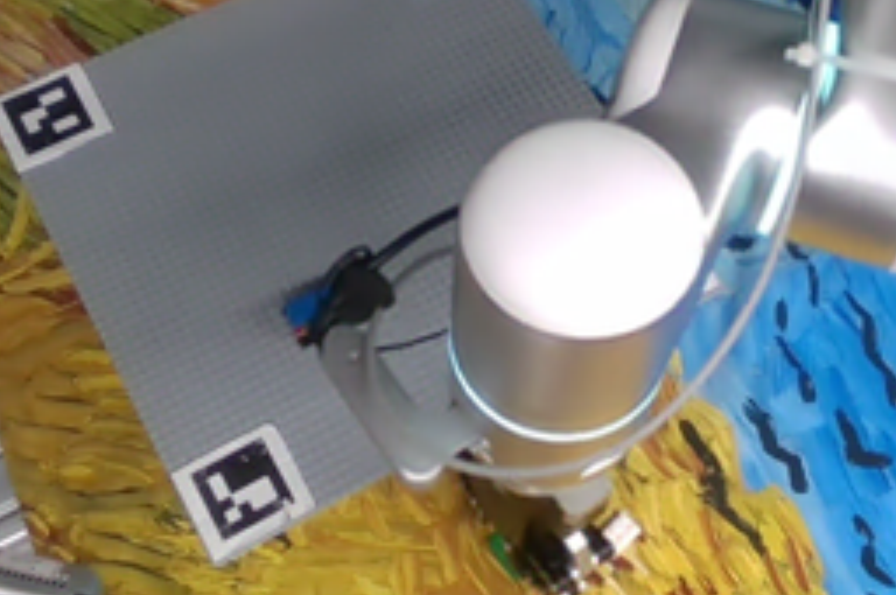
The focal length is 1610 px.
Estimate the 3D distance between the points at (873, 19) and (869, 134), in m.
0.05
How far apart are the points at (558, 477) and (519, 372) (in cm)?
11.6
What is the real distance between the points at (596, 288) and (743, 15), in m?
0.18
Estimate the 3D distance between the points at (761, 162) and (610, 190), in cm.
9.9
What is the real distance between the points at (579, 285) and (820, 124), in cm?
15.8
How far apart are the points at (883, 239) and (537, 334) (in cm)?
17.2
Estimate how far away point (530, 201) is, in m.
0.58
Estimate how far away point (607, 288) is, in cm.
57.7
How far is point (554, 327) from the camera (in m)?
0.60
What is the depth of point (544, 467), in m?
0.73
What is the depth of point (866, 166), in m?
0.68
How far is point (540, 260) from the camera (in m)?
0.58
